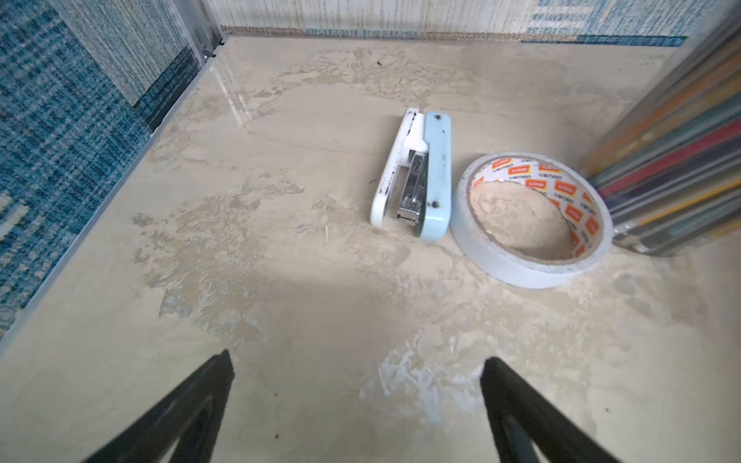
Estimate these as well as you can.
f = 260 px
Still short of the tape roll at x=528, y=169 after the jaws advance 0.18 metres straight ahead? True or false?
False.

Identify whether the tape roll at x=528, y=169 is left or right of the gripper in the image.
Right.

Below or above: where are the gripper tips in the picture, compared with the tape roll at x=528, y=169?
Below.

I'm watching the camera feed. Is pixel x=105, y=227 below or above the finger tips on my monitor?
Above.

